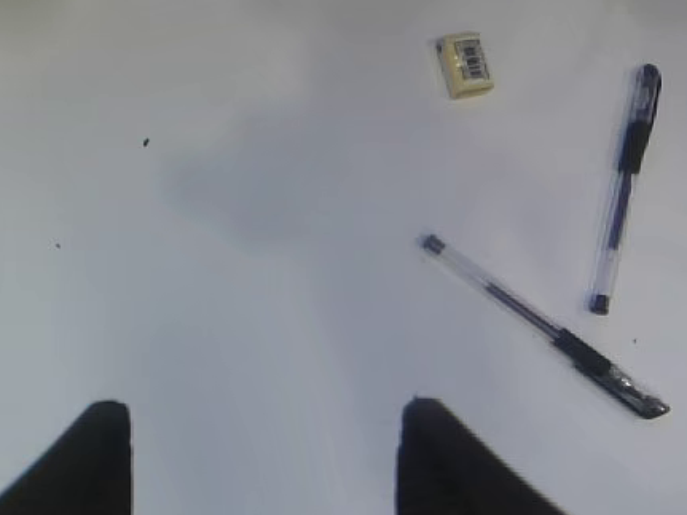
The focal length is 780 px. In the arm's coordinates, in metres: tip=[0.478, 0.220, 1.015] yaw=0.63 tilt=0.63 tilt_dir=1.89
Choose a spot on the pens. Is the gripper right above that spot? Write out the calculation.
Pens: pixel (541, 324)
Going straight down, the gripper lands at: (141, 438)
Offset right in the image ≈ 0.201 m
Offset up in the image ≈ 0.057 m
Image right, in the arm's axes = (cos(yaw), sin(yaw)) = (cos(0.63), sin(0.63)) = (0.808, 0.589)
Image up, in the arm's axes = (-sin(yaw), cos(yaw)) = (-0.589, 0.808)
Move = offset right × image right + offset up × image up = 0.201 × (0.808, 0.589) + 0.057 × (-0.589, 0.808) = (0.129, 0.164) m
Goal = tip + move = (0.478, 0.220) + (0.129, 0.164) = (0.607, 0.384) m
Distance to move = √(0.129² + 0.164²) = 0.209 m
Lined up (within 0.02 m)? 0.209 ≥ 0.02, so no
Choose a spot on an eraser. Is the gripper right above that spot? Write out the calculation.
Eraser: pixel (464, 66)
Going straight down, the gripper lands at: (141, 438)
Offset right in the image ≈ 0.163 m
Offset up in the image ≈ 0.193 m
Image right, in the arm's axes = (cos(yaw), sin(yaw)) = (cos(0.63), sin(0.63)) = (0.808, 0.589)
Image up, in the arm's axes = (-sin(yaw), cos(yaw)) = (-0.589, 0.808)
Move = offset right × image right + offset up × image up = 0.163 × (0.808, 0.589) + 0.193 × (-0.589, 0.808) = (0.018, 0.252) m
Goal = tip + move = (0.478, 0.220) + (0.018, 0.252) = (0.496, 0.472) m
Distance to move = √(0.018² + 0.252²) = 0.253 m
Lined up (within 0.02 m)? 0.253 ≥ 0.02, so no
